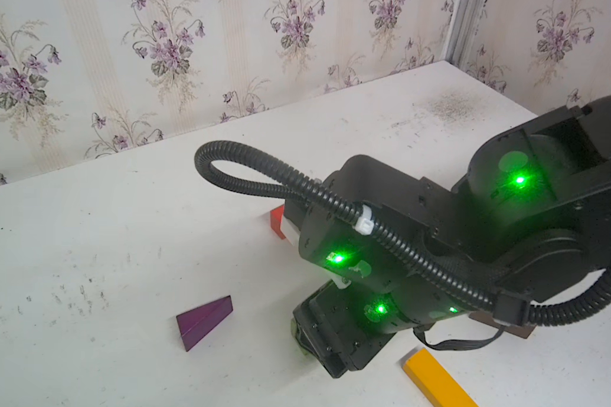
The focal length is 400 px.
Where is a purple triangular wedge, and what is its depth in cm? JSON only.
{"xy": [198, 320], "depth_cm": 41.0}
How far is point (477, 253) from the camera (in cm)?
22.2
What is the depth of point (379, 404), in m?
0.392
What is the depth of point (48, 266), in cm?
47.8
